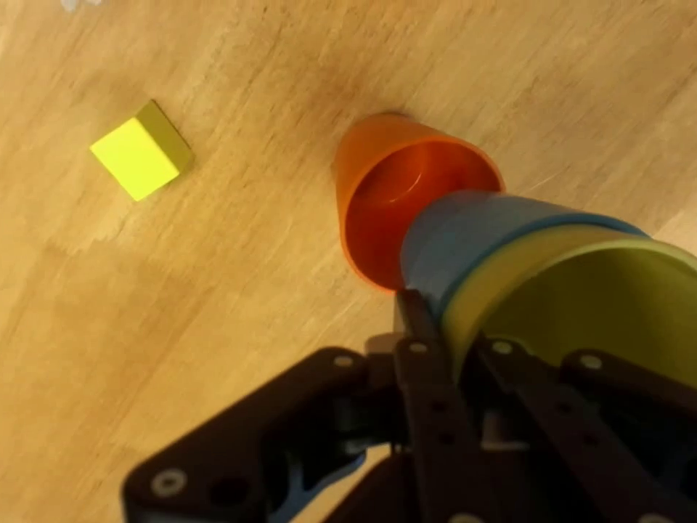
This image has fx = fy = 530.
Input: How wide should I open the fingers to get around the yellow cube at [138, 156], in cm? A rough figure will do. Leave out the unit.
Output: 4
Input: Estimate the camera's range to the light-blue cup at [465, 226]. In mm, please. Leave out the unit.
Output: 171
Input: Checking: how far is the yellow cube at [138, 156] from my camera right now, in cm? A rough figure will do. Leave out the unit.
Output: 26
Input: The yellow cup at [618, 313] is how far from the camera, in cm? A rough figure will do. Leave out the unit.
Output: 18
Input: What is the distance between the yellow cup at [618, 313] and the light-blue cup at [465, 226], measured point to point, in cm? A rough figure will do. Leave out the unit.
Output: 6
